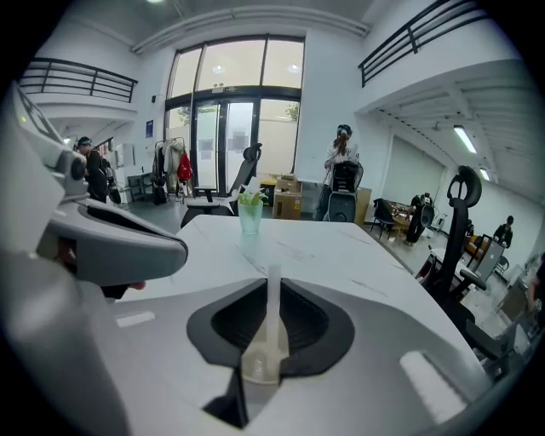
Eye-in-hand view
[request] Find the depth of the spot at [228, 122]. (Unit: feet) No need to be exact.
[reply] Approx. 8 feet
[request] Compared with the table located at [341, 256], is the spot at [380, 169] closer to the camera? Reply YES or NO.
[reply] NO
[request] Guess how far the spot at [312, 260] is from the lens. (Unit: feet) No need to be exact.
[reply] Approx. 1 foot
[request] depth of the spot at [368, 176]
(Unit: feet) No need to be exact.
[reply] Approx. 8 feet
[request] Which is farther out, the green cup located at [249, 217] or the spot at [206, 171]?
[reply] The spot at [206, 171]
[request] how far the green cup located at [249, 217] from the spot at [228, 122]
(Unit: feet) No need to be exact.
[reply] Approx. 10 feet
